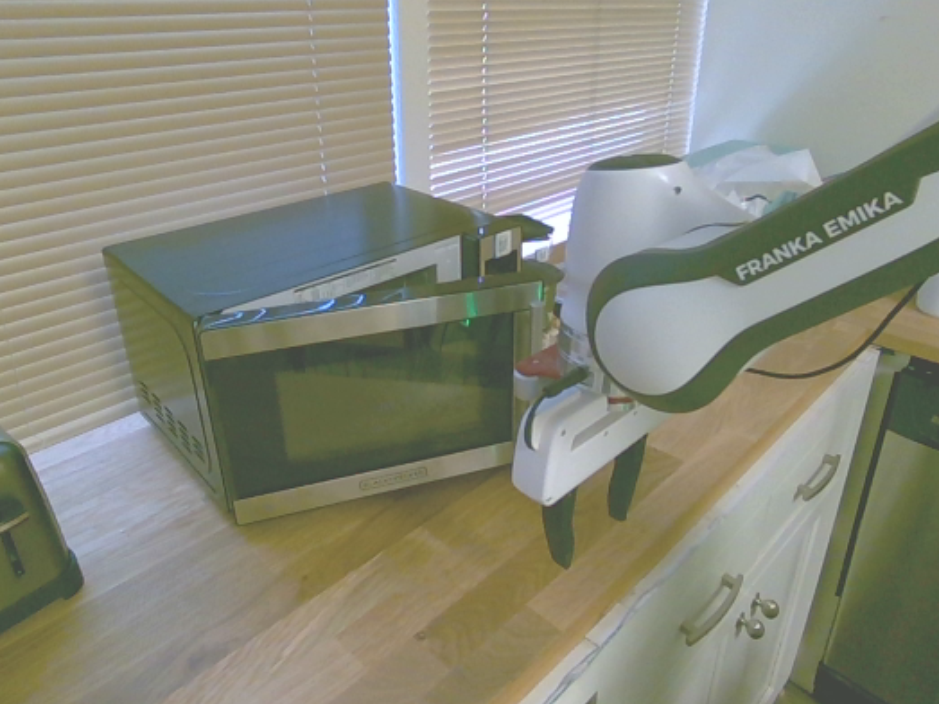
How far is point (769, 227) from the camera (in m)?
0.364
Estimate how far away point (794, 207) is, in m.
0.357
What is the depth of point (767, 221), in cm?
36.6
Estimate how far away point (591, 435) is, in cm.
56.6
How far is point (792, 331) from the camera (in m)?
0.368
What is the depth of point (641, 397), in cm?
42.4
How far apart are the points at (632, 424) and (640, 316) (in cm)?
22.9
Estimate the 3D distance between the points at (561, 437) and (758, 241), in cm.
22.3
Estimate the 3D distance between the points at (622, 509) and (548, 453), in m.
0.189
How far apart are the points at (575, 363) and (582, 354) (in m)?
0.012
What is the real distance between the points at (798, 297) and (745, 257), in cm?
3.2
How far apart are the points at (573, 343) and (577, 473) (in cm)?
10.2
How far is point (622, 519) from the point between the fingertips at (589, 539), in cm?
4.1
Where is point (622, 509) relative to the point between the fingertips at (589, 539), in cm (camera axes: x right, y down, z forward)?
3.3, -2.3, 1.7
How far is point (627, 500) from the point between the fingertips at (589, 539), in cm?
5.0
